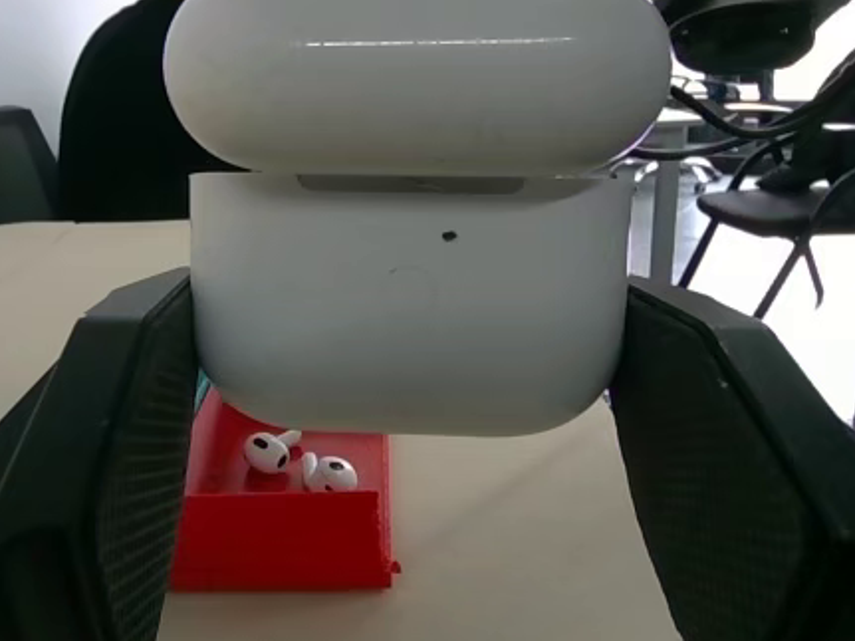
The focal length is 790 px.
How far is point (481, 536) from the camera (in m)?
0.295
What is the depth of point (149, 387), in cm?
7.5
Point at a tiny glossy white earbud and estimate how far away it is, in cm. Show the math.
Pixel: (330, 473)
Edge pixels: (302, 472), (354, 472)
Size in pixels = 354 - 302 = 52 px
Actual size ≈ 2.1 cm
Distance = focal length · actual size / size in pixels = 790 · 2.1 / 52 = 31.9 cm
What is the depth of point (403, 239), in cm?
8.6
